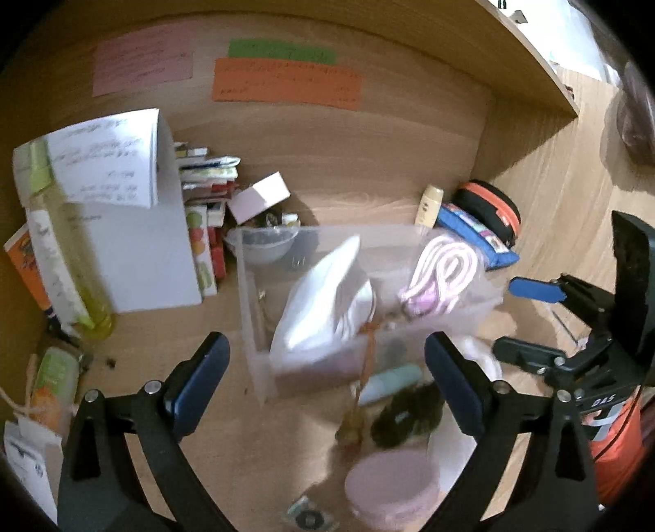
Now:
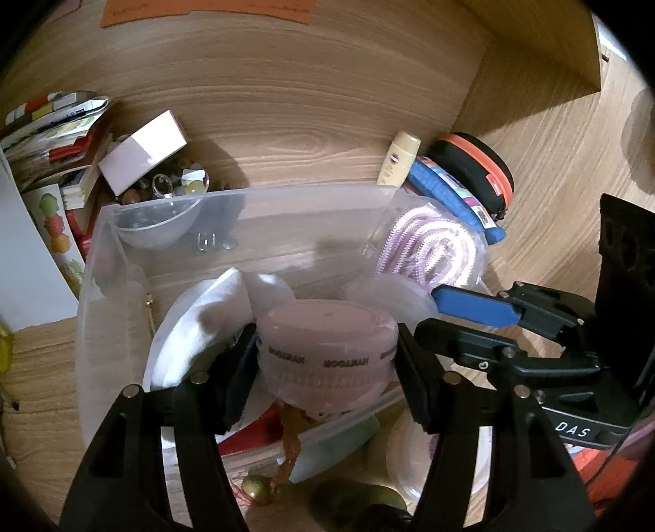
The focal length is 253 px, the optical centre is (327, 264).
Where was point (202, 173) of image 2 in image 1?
[295, 216]
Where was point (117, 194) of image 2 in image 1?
[239, 224]
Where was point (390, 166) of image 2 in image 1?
[423, 213]
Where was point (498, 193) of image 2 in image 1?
[506, 224]
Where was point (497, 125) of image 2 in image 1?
[503, 169]
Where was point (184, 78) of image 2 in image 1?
[276, 148]
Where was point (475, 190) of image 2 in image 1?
[489, 224]
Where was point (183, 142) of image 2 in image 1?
[288, 194]
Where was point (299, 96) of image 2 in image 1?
[354, 163]
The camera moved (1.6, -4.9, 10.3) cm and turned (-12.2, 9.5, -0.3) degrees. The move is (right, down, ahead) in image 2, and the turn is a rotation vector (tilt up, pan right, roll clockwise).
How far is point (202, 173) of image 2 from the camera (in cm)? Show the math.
Same point in image 1: (295, 216)
Lens distortion: too large to triangulate
Depth ≈ 19.5 cm
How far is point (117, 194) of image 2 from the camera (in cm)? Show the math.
Same point in image 1: (239, 224)
Lens distortion: too large to triangulate
Depth ≈ 14.0 cm
